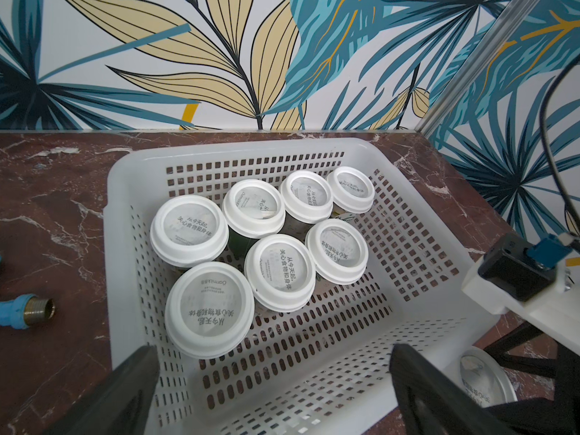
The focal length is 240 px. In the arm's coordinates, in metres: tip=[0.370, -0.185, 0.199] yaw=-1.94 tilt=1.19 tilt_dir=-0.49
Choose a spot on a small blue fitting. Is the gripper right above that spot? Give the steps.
Small blue fitting: at (548, 252)
Spot straight below the gripper: (218, 403)
Gap right in the picture ≈ 0.195 m
Gap up in the picture ≈ 0.068 m
Picture right, in the arm's axes = (cos(yaw), sin(yaw)) = (cos(-1.94), sin(-1.94)) = (-0.361, -0.933)
Picture up, in the arm's axes = (-sin(yaw), cos(yaw)) = (0.933, -0.361)
Move = gap right × picture right + gap up × picture up = 0.195 × (-0.361, -0.933) + 0.068 × (0.933, -0.361) = (-0.007, -0.206) m
Target = tip + move = (0.370, -0.185) + (-0.007, -0.206) = (0.363, -0.391) m
Length of the move = √((-0.007)² + (-0.206)²) = 0.206 m
Lined up (within 0.02 m)? 0.206 ≥ 0.02, so no
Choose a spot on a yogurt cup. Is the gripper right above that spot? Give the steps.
Yogurt cup: at (210, 304)
Spot straight below the gripper: (218, 403)
Gap right in the picture ≈ -0.024 m
Gap up in the picture ≈ 0.057 m
Picture right, in the arm's axes = (cos(yaw), sin(yaw)) = (cos(-1.94), sin(-1.94)) = (-0.361, -0.933)
Picture up, in the arm's axes = (-sin(yaw), cos(yaw)) = (0.933, -0.361)
Move = gap right × picture right + gap up × picture up = -0.024 × (-0.361, -0.933) + 0.057 × (0.933, -0.361) = (0.062, 0.002) m
Target = tip + move = (0.370, -0.185) + (0.062, 0.002) = (0.432, -0.183) m
Length of the move = √(0.062² + 0.002²) = 0.062 m
Lined up (within 0.02 m)? 0.062 ≥ 0.02, so no
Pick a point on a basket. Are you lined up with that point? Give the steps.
Basket: at (304, 378)
Spot straight below the gripper: (218, 403)
Gap right in the picture ≈ 0.083 m
Gap up in the picture ≈ 0.021 m
Picture right, in the arm's axes = (cos(yaw), sin(yaw)) = (cos(-1.94), sin(-1.94)) = (-0.361, -0.933)
Picture up, in the arm's axes = (-sin(yaw), cos(yaw)) = (0.933, -0.361)
Move = gap right × picture right + gap up × picture up = 0.083 × (-0.361, -0.933) + 0.021 × (0.933, -0.361) = (-0.010, -0.085) m
Target = tip + move = (0.370, -0.185) + (-0.010, -0.085) = (0.360, -0.270) m
Length of the move = √((-0.010)² + (-0.085)²) = 0.086 m
Lined up (within 0.02 m)? 0.086 ≥ 0.02, so no
